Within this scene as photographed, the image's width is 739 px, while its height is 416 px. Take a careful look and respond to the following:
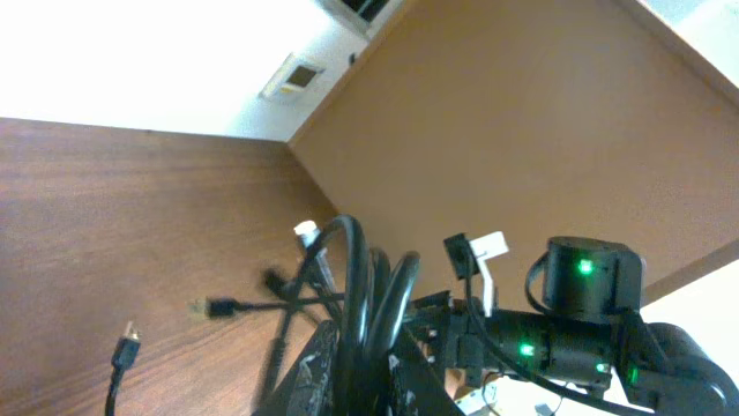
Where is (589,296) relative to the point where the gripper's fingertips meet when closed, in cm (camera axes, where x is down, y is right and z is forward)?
(3.9, 18.2, 21.3)

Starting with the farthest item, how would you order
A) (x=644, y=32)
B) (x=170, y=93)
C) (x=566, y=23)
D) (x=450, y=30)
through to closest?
(x=450, y=30) → (x=566, y=23) → (x=644, y=32) → (x=170, y=93)

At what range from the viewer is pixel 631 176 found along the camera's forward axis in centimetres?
76.5

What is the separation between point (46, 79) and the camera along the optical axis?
522mm

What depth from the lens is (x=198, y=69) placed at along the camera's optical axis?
68.0 cm

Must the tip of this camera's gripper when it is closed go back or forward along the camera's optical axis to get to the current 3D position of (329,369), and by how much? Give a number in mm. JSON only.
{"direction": "back", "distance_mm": 25}

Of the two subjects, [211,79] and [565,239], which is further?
[211,79]

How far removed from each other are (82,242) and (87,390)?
0.193 meters

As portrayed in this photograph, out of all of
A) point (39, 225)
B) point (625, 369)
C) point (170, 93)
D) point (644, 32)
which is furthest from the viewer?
point (644, 32)

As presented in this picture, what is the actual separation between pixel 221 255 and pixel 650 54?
89.6 cm

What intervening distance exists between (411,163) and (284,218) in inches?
13.76

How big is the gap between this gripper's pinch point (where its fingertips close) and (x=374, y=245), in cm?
93.8

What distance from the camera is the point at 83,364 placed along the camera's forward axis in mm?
401

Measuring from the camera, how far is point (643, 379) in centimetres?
28.0

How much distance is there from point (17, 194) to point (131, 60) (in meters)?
0.253

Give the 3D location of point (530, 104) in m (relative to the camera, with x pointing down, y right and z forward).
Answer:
(-0.232, 0.357, 0.831)

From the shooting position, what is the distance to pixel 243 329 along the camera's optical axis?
576 millimetres

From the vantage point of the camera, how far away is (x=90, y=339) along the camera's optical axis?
420mm

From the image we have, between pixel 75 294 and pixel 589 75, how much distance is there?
95.2 centimetres

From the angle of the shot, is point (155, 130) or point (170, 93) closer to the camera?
point (170, 93)

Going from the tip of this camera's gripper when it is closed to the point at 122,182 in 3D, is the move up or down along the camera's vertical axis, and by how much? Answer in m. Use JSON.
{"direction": "up", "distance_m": 0.077}

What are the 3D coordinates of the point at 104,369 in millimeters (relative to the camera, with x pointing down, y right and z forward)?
(178, -295, 411)

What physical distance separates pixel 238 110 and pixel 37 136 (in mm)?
379

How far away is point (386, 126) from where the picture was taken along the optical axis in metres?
0.984

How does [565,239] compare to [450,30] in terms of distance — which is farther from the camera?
[450,30]

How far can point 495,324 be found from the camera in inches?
13.08

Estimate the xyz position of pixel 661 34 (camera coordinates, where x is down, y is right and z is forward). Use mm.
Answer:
(-329, 548, 699)
